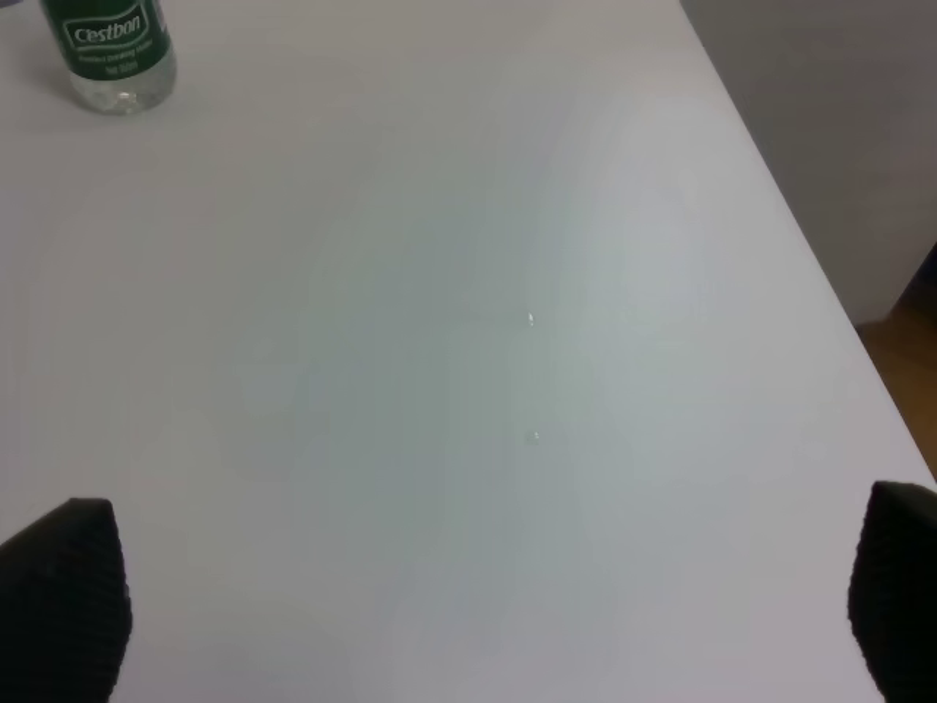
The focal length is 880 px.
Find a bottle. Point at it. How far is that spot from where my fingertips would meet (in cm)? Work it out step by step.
Where the fingertips would meet: at (499, 583), depth ≈ 12.0 cm
Bottle: at (110, 51), depth ≈ 47.9 cm
Forward = object depth - fingertip depth = 47.9 - 12.0 = 35.9 cm
Right of the fingertips ≈ -19.5 cm
Down from the fingertips ≈ -19.4 cm
Straight-line distance = √(forward² + right² + down²) = √(35.9² + (-19.5)² + (-19.4)²) = 45.2 cm
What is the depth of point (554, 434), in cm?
39.8
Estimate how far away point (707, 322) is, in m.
0.439
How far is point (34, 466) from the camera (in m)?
0.379
